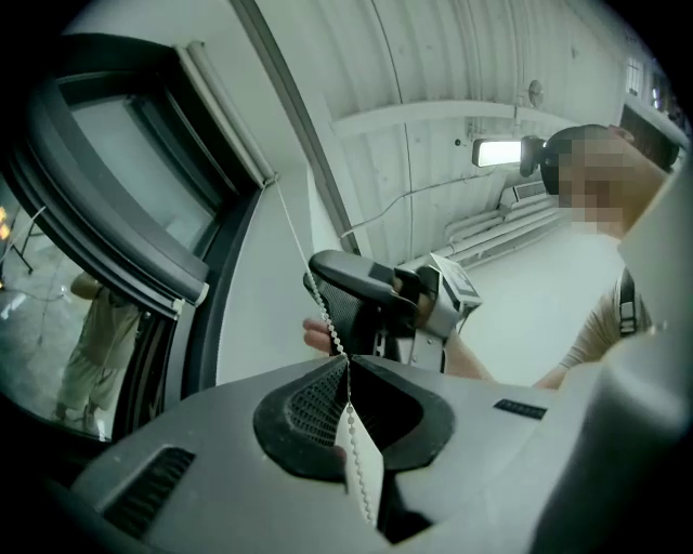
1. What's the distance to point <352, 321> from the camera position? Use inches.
6.3 inches
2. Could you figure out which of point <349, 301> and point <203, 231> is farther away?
Point <203, 231>
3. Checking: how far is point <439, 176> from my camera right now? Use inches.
46.0 inches
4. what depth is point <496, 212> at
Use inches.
58.6 inches
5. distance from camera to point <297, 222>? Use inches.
15.8 inches
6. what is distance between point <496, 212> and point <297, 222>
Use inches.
89.6 inches
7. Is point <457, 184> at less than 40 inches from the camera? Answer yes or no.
No
